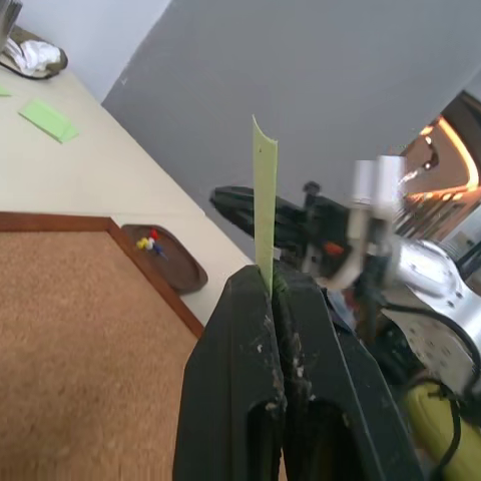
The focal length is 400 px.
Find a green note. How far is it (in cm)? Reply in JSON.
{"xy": [38, 112], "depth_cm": 49.7}
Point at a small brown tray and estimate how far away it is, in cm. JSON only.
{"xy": [181, 270], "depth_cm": 39.8}
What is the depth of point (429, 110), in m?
0.756
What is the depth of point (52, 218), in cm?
30.1
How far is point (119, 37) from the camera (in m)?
0.823
